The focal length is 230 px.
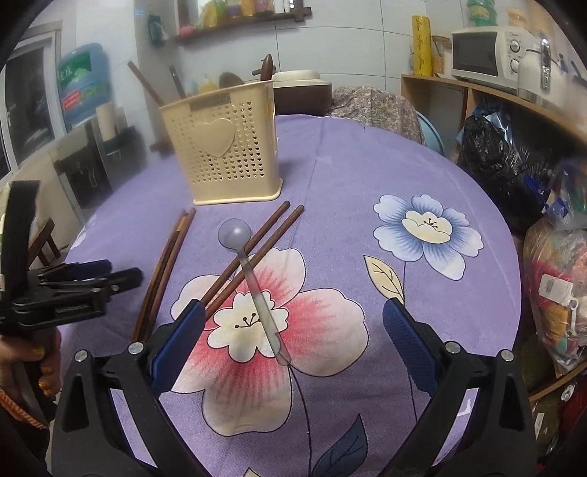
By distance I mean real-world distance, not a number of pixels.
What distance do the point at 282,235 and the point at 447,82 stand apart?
2.972 ft

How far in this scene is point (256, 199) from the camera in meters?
0.295

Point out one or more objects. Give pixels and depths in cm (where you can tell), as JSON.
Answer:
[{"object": "water bottle", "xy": [84, 76]}, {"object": "cream perforated utensil holder", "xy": [228, 146], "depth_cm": 24.6}, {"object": "translucent spoon", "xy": [234, 233], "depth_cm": 24.5}]

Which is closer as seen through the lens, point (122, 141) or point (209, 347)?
point (209, 347)

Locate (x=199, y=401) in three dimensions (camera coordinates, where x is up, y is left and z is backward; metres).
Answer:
(-0.113, 0.065, -0.114)

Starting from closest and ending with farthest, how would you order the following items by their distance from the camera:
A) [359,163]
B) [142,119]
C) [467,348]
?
[467,348] < [359,163] < [142,119]

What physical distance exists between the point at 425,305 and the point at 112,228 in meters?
0.442

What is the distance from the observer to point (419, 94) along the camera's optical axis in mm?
965

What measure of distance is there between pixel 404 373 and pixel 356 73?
132.5cm

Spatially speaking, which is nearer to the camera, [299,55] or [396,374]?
[396,374]

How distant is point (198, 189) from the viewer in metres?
0.294

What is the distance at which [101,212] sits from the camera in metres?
0.346

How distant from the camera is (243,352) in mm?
145

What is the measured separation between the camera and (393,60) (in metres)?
0.875

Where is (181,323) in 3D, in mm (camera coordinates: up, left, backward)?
(-36, 48, -82)

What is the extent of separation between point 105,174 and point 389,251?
1.094m

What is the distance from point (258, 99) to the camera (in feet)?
0.679

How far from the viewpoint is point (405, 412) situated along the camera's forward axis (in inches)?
3.82
